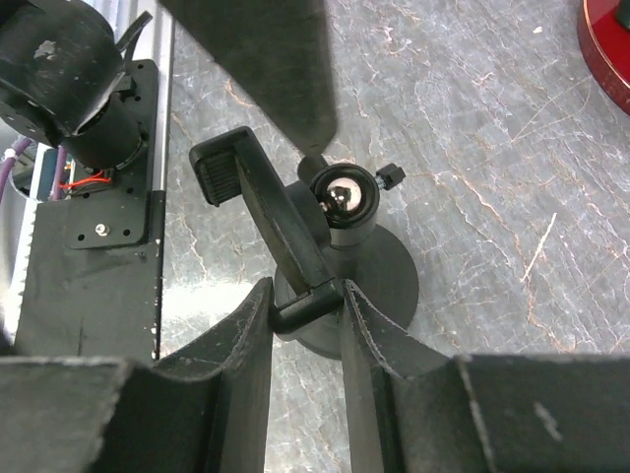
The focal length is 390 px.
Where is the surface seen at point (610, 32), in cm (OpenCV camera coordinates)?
(28.9, -19.9, 37.1)

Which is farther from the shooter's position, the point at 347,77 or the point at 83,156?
the point at 347,77

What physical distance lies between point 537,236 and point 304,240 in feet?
0.873

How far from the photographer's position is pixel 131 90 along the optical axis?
1.223 ft

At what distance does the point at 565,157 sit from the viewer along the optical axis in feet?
1.100

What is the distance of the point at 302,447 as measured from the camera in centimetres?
27.2

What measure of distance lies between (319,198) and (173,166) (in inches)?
10.14

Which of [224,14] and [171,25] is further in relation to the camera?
[171,25]

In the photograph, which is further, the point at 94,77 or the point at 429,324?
the point at 429,324

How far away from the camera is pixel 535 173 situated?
332 millimetres

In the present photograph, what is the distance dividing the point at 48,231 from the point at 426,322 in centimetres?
33.3

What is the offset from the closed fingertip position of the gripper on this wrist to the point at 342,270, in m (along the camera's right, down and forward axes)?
(0.020, 0.001, 0.101)

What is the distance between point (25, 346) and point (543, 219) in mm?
435

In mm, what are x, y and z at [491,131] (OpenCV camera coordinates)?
(162, -96, 349)

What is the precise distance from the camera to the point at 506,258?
30.9cm

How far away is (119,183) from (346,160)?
204mm

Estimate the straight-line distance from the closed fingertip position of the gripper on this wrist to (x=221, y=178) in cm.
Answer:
5.4

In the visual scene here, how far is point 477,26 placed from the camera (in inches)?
15.37

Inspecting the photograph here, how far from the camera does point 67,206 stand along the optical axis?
1.130 ft

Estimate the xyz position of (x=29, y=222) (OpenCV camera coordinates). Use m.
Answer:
(-0.257, -0.014, 0.344)

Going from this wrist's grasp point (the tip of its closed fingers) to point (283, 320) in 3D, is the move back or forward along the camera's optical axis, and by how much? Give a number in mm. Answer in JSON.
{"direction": "back", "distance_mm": 32}

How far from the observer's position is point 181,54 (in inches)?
15.88

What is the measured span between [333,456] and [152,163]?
28.9cm

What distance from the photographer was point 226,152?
134 mm

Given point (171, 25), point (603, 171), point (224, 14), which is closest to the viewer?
point (224, 14)

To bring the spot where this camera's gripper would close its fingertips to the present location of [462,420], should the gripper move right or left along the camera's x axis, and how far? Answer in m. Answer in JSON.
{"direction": "right", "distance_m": 0.016}

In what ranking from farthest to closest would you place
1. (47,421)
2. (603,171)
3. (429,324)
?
(603,171), (429,324), (47,421)
